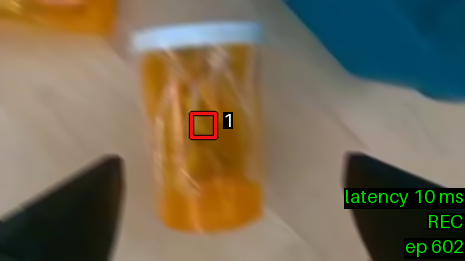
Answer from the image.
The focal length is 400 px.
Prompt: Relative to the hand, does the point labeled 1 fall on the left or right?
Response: Going by the photo, left.

